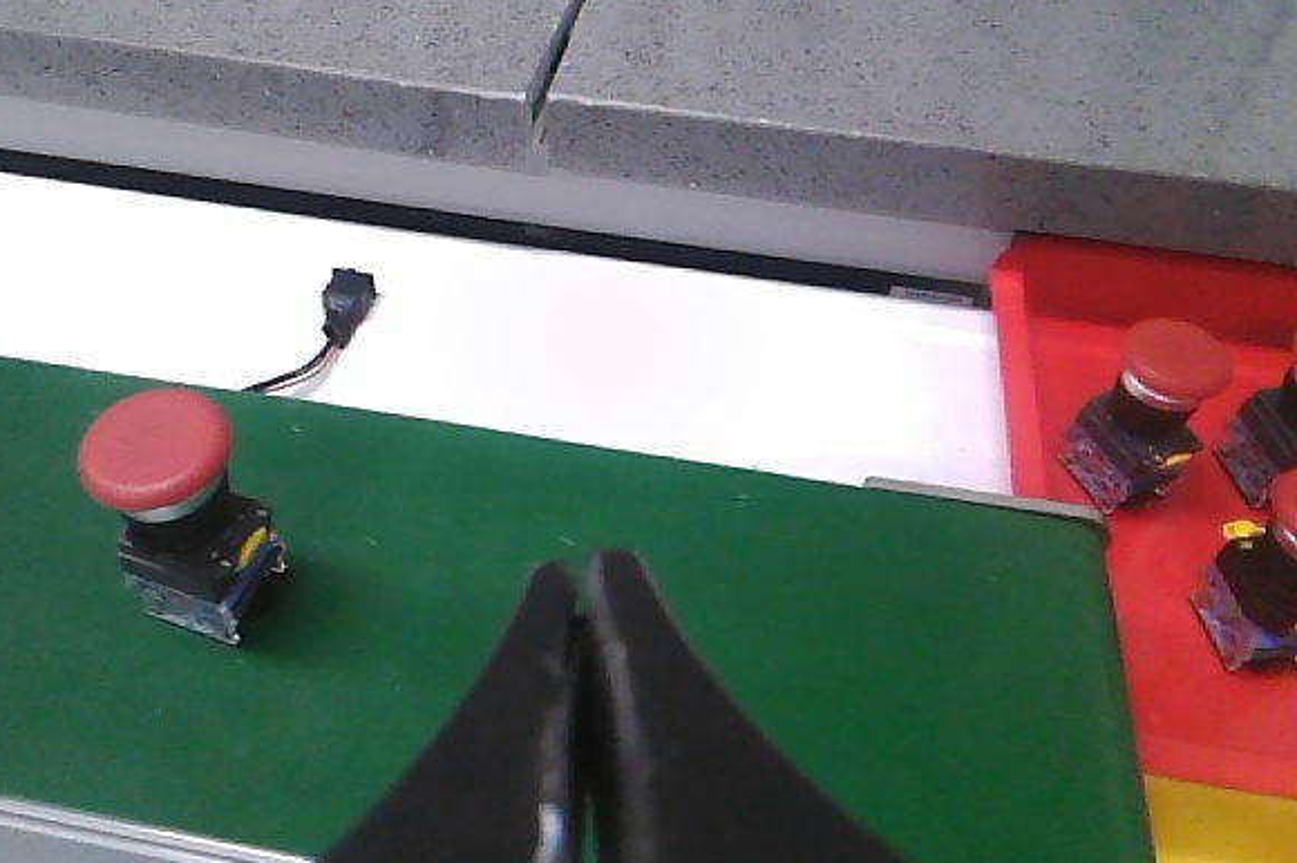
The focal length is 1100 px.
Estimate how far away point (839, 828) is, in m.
0.067
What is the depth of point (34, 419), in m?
0.384
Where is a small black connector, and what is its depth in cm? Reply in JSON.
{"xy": [349, 291], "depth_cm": 51.2}
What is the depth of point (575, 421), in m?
0.477
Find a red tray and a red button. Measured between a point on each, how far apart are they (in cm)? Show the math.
Red tray: pixel (1219, 727), depth ≈ 38.1 cm
Red button: pixel (157, 448), depth ≈ 28.3 cm
Offset in the image plane ≈ 34.5 cm
Depth offset = 38.1 − 28.3 = 9.8 cm
Distance = √(offset in the image plane² + depth offset²) = √(34.5² + 9.8²) = 35.9 cm
